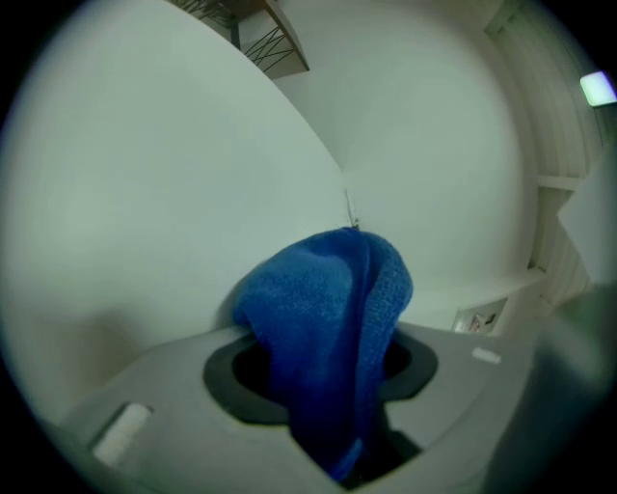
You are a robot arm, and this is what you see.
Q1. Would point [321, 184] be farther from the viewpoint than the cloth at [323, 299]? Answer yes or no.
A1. yes

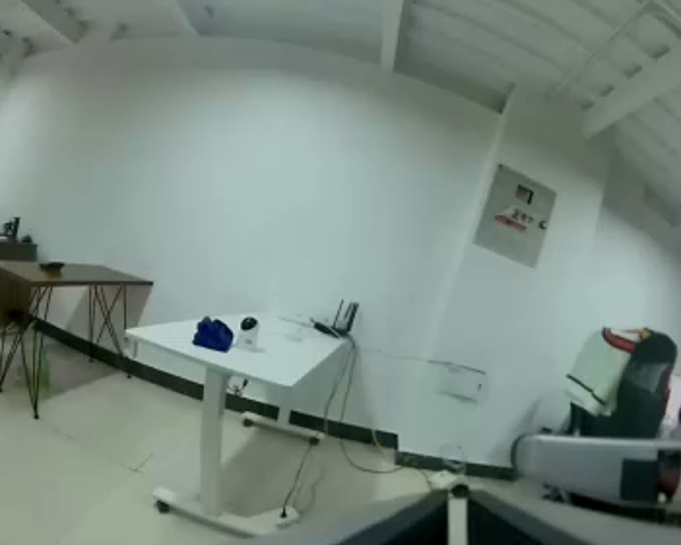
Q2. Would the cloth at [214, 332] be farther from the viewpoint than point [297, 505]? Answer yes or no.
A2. no

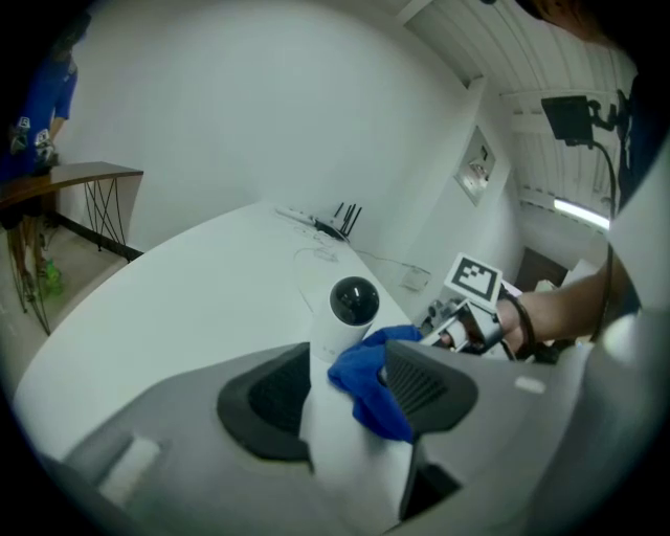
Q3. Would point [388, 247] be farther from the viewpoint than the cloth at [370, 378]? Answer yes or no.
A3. yes

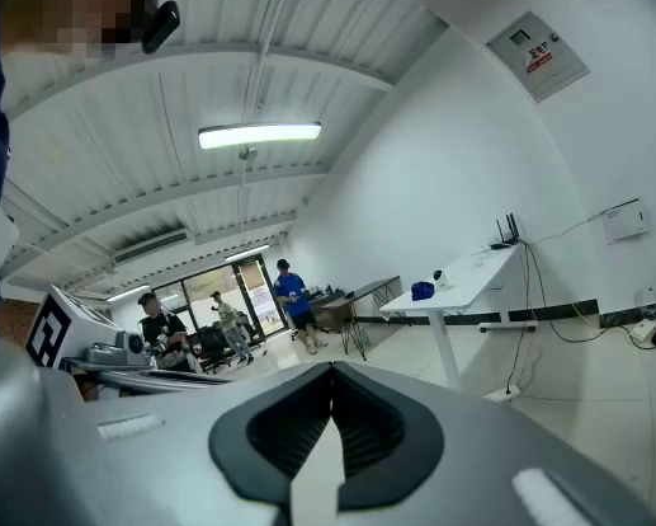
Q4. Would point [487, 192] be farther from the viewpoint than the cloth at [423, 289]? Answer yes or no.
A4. yes

